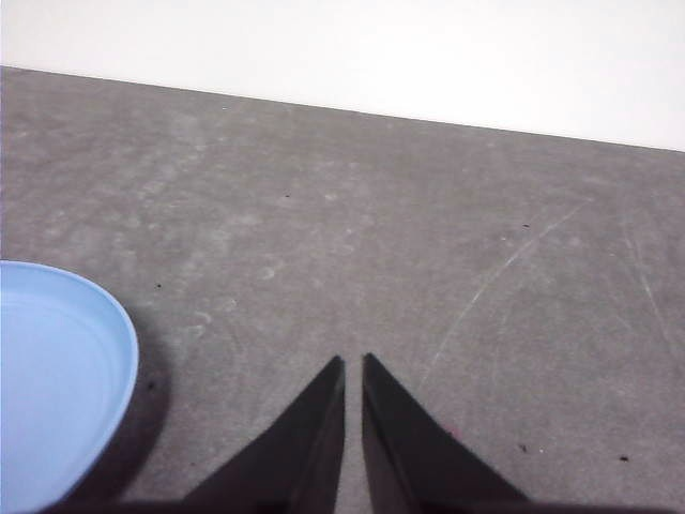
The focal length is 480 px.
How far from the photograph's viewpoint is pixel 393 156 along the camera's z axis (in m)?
0.566

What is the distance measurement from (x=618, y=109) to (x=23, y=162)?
0.710 metres

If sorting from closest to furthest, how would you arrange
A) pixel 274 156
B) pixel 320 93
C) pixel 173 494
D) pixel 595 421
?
pixel 173 494, pixel 595 421, pixel 274 156, pixel 320 93

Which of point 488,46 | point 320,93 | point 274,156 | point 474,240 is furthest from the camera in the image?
point 320,93

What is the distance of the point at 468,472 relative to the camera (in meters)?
0.072

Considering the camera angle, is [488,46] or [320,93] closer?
[488,46]

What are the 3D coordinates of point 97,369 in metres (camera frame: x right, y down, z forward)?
(-0.132, 0.060, 0.254)

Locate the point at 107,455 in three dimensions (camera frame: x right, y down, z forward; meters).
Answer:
(-0.112, 0.092, 0.223)

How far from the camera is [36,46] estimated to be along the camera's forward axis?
0.674 metres

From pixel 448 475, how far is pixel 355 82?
25.77 inches

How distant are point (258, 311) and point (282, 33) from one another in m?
0.464

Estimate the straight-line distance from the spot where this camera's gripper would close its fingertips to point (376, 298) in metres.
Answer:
0.218

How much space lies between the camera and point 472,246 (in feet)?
1.354

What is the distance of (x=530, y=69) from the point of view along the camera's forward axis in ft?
2.101

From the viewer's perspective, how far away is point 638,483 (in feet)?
0.786

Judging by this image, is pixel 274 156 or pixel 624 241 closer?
pixel 624 241

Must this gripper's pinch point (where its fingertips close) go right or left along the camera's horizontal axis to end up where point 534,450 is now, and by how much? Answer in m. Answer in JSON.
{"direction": "right", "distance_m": 0.093}

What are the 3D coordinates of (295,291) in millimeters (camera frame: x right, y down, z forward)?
(-38, 25, 336)

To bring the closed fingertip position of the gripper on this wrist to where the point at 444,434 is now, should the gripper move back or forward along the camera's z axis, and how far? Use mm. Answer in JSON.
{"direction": "back", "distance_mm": 39}

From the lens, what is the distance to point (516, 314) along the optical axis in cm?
34.1

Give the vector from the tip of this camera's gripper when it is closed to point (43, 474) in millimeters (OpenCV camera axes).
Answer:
(-133, 65, 84)

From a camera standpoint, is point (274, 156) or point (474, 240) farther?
point (274, 156)

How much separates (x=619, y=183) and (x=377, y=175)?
291mm

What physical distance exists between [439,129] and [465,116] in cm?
4.6

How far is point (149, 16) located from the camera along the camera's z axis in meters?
0.642

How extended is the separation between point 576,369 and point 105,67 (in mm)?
703

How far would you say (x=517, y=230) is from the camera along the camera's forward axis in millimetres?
445
